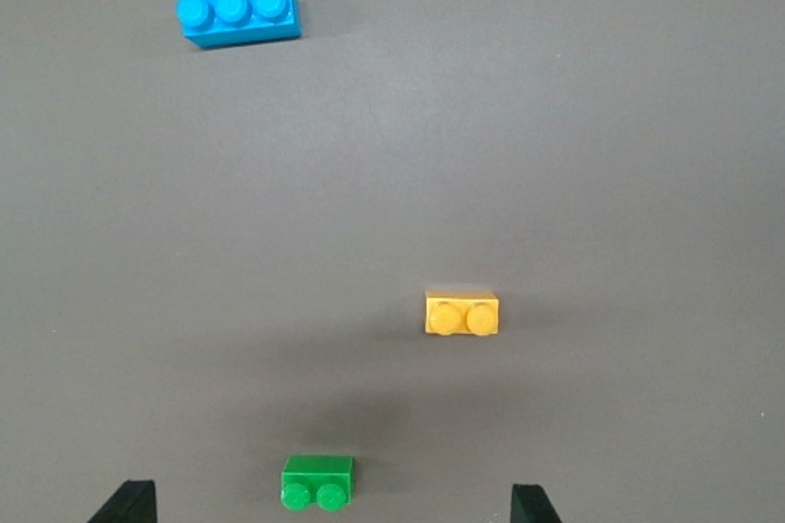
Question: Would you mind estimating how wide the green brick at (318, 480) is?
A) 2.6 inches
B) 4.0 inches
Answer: A)

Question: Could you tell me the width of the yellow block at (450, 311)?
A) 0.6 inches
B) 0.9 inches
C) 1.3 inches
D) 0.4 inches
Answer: C)

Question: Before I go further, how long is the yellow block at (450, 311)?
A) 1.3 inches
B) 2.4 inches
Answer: B)

